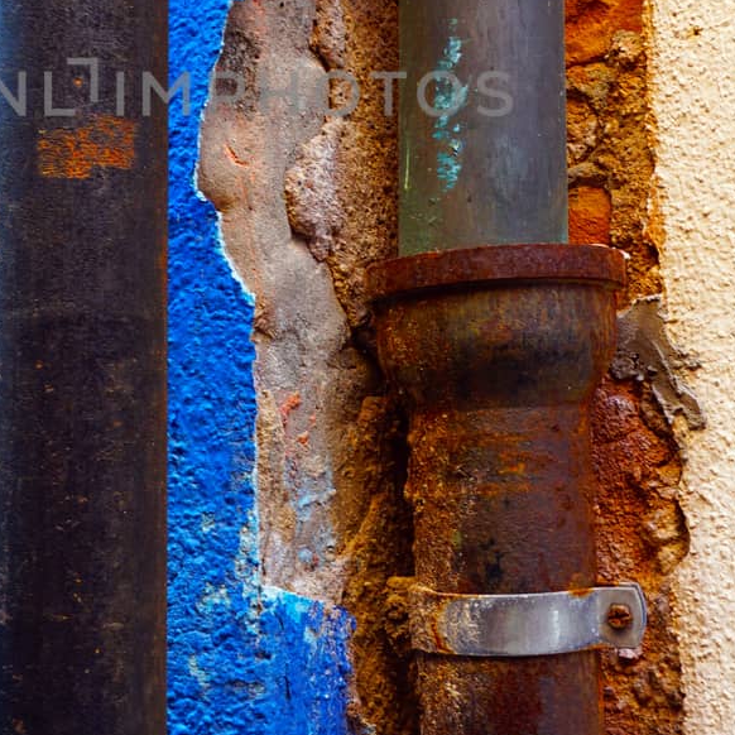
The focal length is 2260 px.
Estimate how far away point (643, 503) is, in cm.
143.0
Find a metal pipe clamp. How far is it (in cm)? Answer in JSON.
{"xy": [515, 619], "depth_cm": 131.3}
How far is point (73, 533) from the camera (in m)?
1.239
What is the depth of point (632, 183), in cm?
148.1
